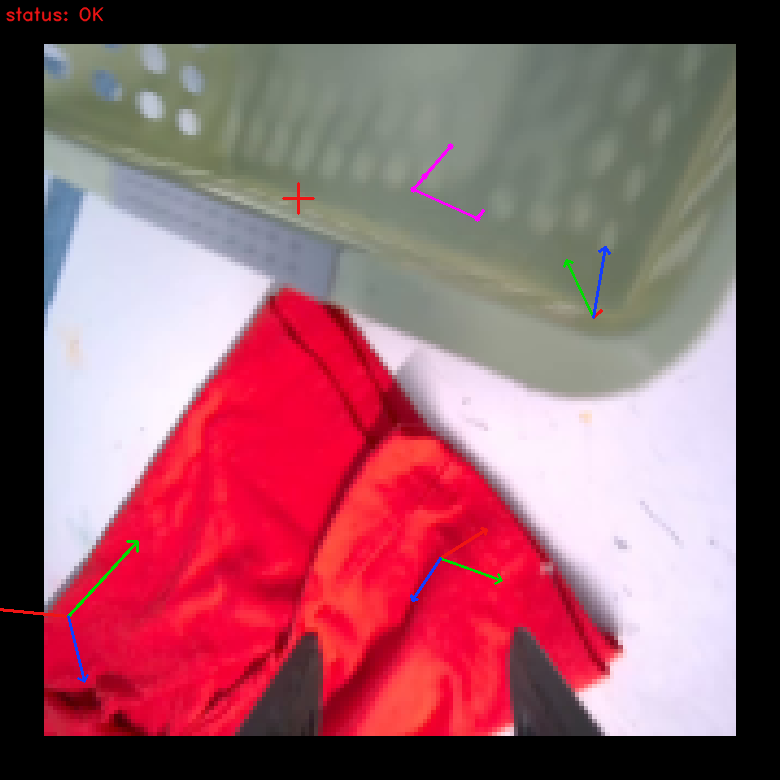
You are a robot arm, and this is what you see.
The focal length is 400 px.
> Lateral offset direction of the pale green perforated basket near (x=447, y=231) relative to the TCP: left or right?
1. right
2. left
1
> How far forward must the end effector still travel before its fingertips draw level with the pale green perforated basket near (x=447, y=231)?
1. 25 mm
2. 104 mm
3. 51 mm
2
